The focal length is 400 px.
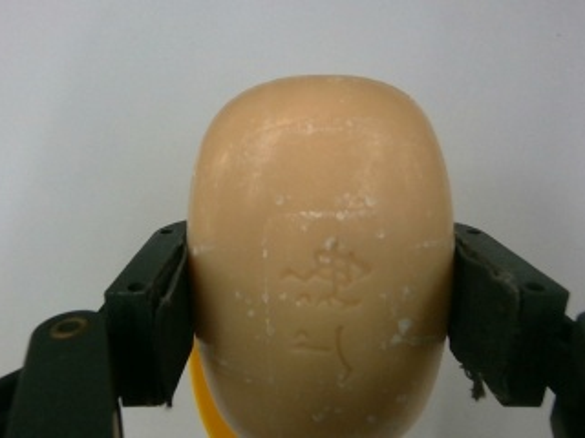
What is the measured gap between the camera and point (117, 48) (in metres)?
0.226

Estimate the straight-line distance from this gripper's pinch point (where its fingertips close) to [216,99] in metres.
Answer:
0.131

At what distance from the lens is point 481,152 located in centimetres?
19.3

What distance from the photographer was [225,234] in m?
0.078

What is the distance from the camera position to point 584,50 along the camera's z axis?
7.85 inches

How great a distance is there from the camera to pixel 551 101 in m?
0.195

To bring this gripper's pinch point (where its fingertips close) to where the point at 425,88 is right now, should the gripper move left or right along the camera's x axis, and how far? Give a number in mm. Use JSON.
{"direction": "right", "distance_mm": 60}

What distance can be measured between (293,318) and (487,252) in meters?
0.043

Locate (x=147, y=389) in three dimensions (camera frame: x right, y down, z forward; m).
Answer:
(-0.027, 0.031, 0.072)

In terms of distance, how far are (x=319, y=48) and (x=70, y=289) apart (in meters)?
0.180

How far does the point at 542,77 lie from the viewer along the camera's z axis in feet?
0.650

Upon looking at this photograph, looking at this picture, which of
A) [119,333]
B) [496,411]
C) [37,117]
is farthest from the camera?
[37,117]

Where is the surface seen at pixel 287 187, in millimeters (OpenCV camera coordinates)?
(-1, -6, 74)

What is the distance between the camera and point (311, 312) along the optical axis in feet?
0.247

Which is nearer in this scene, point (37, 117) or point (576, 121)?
point (576, 121)

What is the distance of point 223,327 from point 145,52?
0.197 metres

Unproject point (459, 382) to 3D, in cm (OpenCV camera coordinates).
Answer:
(7.2, 7.0, 17.1)

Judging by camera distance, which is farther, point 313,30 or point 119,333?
point 313,30

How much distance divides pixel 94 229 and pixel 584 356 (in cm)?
20.5

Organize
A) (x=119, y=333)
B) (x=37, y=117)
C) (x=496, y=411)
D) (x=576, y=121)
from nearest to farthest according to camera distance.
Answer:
(x=119, y=333) < (x=496, y=411) < (x=576, y=121) < (x=37, y=117)

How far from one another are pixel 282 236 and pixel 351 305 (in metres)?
0.019

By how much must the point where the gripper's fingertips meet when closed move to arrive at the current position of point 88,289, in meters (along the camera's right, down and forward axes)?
(-0.109, 0.028, 0.082)

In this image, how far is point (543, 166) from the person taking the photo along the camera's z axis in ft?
0.618

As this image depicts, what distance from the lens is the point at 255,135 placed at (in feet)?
0.254

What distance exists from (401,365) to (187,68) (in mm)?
196

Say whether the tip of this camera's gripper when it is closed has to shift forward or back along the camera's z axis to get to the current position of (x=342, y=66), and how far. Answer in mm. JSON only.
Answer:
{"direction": "forward", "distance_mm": 95}

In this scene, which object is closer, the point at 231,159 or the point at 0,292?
the point at 231,159
